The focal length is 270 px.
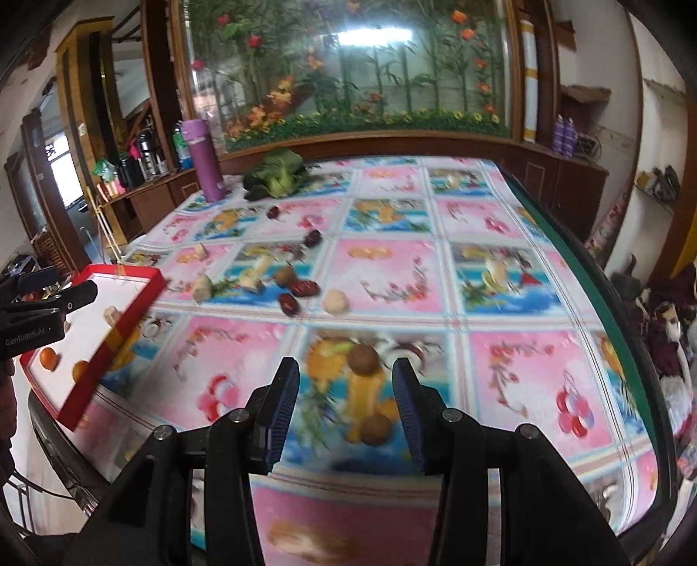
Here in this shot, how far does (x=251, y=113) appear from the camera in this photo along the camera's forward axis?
1134 millimetres

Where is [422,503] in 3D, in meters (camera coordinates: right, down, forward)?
(0.047, 0.126, 0.120)

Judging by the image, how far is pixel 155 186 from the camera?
1.222 metres

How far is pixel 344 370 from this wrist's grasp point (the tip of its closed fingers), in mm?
80

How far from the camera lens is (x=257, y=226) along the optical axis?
42.3cm

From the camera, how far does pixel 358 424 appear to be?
17.0 centimetres

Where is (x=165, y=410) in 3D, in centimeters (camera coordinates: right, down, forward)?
(-15.9, 10.3, 18.2)

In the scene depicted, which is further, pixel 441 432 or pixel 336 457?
pixel 336 457

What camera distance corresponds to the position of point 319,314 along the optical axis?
25.6 cm

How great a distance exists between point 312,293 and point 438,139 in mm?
1223

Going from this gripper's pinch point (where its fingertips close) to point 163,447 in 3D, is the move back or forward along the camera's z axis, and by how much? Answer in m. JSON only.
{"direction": "back", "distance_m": 0.073}

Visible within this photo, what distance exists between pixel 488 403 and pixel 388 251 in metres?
0.211

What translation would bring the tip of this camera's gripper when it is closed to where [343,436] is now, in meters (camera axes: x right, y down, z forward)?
(-0.002, 0.060, 0.034)

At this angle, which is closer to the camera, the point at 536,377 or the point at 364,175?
the point at 536,377

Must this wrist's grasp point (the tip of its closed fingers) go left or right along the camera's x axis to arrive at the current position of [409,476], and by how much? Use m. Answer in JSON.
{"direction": "right", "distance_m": 0.039}

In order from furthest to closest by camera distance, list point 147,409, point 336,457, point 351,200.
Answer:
point 351,200, point 147,409, point 336,457

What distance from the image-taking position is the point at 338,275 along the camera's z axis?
29.8cm

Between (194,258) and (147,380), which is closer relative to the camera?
(147,380)

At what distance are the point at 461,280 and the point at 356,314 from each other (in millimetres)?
120

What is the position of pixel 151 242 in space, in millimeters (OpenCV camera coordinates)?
(-406, -109, 449)

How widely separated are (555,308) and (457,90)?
136.0 centimetres

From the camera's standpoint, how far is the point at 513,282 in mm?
257

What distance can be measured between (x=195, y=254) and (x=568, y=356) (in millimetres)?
509

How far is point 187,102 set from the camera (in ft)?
3.426

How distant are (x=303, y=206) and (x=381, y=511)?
45.3cm

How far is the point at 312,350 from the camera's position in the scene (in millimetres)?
225

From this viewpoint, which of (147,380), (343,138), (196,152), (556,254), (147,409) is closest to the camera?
(147,409)
